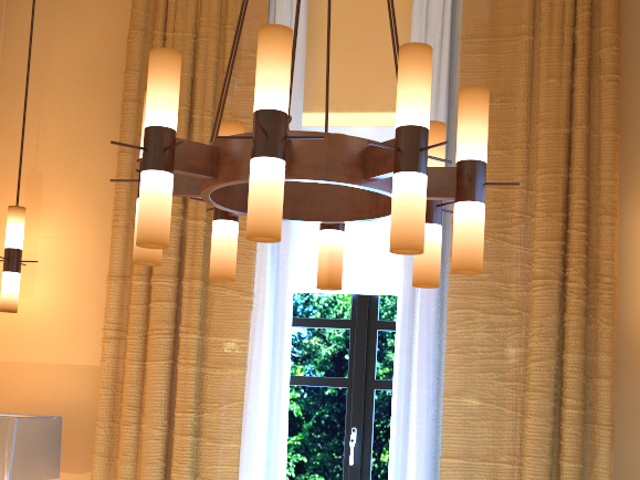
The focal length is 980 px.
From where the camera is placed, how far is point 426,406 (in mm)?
4437

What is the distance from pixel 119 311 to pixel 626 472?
2.50 m

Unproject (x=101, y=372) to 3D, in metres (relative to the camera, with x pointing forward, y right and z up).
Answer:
(4.70, -1.06, -0.64)

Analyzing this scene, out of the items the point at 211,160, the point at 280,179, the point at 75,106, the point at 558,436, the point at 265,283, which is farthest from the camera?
the point at 75,106

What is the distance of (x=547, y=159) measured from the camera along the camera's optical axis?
448 centimetres

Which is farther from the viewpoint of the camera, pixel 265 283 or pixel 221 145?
pixel 265 283

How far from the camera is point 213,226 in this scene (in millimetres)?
3272

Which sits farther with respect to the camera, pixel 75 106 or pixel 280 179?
pixel 75 106

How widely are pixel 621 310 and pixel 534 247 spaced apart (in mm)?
516

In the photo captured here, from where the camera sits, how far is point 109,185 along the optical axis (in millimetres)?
5085

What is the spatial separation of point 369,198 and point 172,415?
6.67 ft

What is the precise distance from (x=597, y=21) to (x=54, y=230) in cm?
286

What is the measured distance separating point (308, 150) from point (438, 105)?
2.21 m

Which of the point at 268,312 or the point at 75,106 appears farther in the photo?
the point at 75,106

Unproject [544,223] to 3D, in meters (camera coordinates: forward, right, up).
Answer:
(4.43, 1.00, 0.07)

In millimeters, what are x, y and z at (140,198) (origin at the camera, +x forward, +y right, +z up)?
(2603, -475, 109)

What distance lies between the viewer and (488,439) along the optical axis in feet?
14.4

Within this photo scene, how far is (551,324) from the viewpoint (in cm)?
435

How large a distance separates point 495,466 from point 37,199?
106 inches

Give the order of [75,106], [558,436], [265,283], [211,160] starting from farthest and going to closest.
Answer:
[75,106] → [265,283] → [558,436] → [211,160]

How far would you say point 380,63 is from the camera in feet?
16.2

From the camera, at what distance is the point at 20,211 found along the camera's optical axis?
4903 mm

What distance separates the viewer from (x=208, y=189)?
279 centimetres
